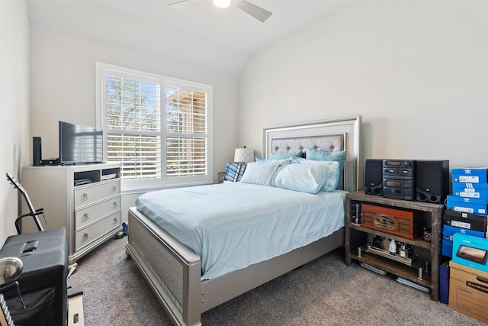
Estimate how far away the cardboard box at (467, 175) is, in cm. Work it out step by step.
Edges: (451, 175), (487, 175)
Real span ≈ 27.2 cm
Span in the image = 487 − 451 = 36 px
Focal length ≈ 230 px
Depth = focal length × real span ÷ span in the image = 230 × 27.2 ÷ 36 = 173.8 cm
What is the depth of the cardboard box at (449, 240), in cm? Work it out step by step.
Edges: (441, 238), (485, 238)
Real span ≈ 33.4 cm
Span in the image = 485 − 441 = 44 px
Depth = focal length × real span ÷ span in the image = 230 × 33.4 ÷ 44 = 174.6 cm
